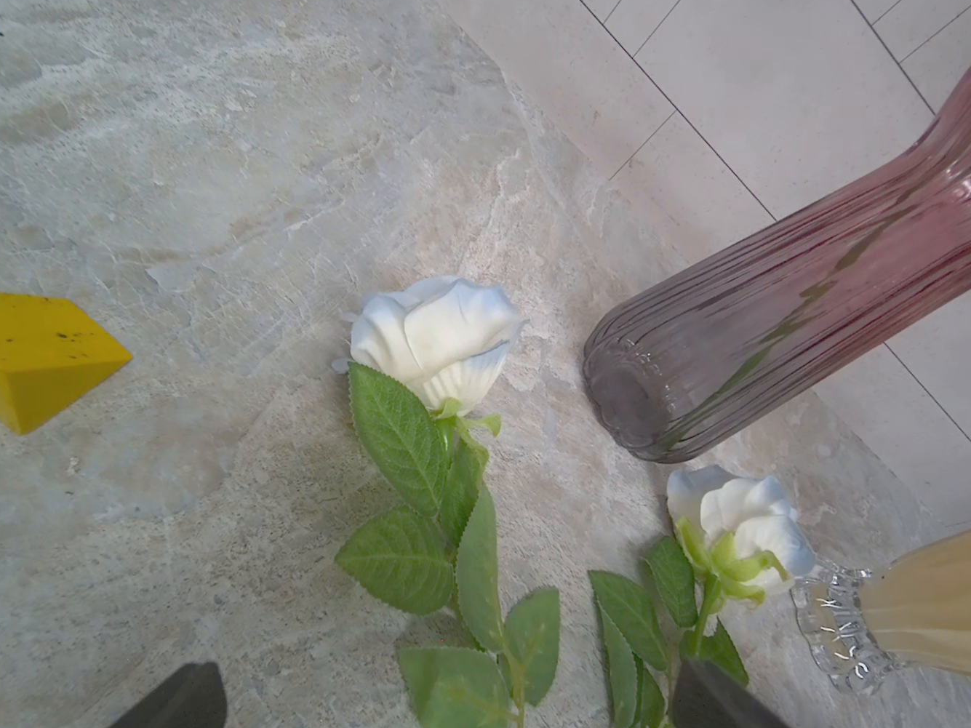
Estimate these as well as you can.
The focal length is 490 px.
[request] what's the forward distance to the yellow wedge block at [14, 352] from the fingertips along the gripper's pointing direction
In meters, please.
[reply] Approximately 0.056 m
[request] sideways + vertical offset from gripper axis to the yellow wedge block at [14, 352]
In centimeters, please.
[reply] Left by 11.4 cm and up by 4.1 cm
